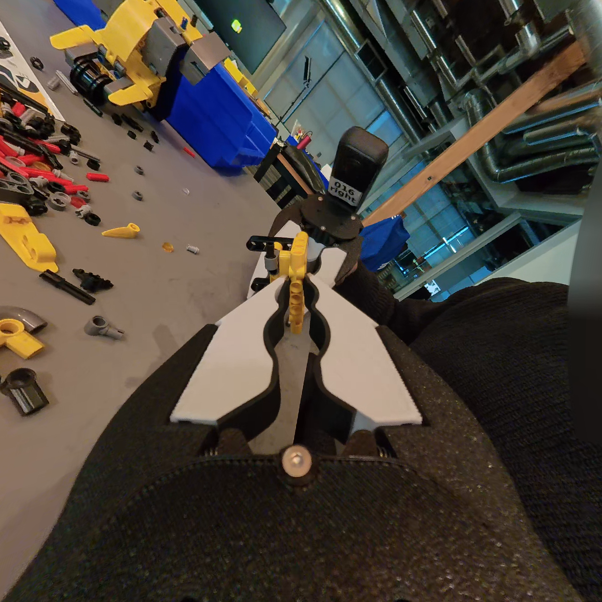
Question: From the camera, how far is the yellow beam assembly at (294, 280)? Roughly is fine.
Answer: about 5 inches

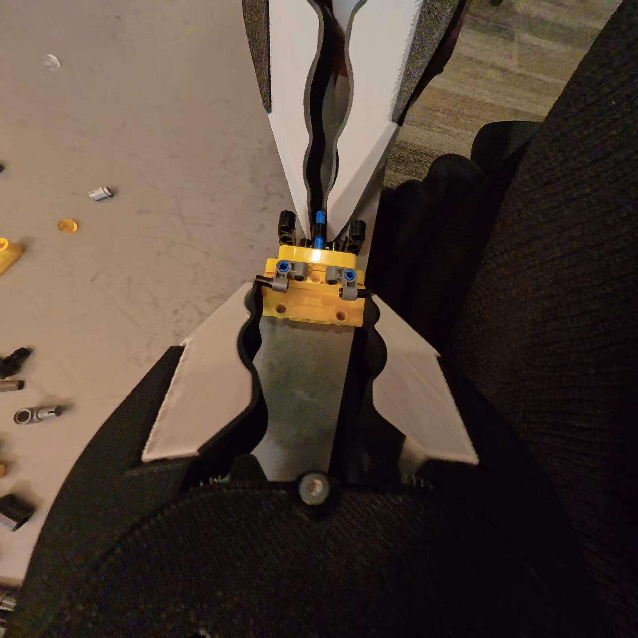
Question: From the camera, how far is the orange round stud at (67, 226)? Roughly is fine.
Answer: about 6 inches

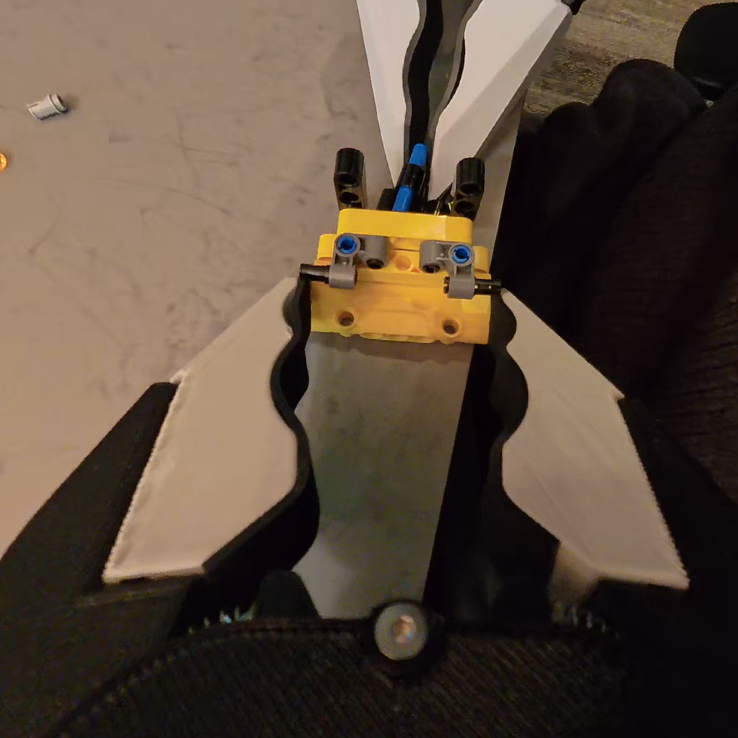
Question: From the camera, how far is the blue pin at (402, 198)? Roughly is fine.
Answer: about 5 inches

